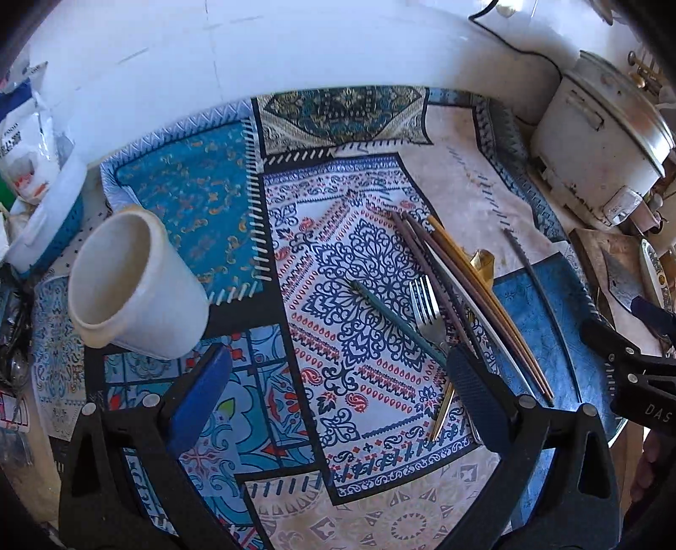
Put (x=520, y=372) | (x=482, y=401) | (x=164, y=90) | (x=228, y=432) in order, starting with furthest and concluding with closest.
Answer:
(x=164, y=90)
(x=520, y=372)
(x=228, y=432)
(x=482, y=401)

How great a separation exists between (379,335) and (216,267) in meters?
0.155

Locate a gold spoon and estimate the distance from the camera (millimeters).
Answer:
[482, 262], 228 millimeters

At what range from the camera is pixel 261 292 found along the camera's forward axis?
0.697 feet

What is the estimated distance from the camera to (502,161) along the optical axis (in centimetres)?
34.2

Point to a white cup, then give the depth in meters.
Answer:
[135,288], 0.108 meters

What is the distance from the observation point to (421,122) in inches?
13.28

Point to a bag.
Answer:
(25, 144)

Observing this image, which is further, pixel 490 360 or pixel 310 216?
pixel 310 216

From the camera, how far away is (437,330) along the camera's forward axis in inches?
8.15

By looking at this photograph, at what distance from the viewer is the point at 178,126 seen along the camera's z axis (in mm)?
246

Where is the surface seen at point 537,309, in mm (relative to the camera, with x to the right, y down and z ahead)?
(218, 41, 222)

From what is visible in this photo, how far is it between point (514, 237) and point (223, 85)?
0.409m

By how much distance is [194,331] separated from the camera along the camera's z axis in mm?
176

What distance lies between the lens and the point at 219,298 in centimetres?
20.6

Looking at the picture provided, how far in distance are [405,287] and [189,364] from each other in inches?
7.77

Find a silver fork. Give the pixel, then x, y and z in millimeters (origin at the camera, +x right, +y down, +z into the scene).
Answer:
[427,305], at (77, 28, 216)

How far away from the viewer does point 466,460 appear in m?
0.155

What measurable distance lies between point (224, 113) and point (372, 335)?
0.305 metres

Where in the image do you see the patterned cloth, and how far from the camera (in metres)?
(359, 262), 0.232 metres

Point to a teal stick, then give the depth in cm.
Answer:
(392, 315), 20.5 cm

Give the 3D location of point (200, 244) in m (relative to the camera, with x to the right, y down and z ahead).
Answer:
(-0.135, -0.028, 0.229)

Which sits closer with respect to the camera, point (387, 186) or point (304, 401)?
point (304, 401)
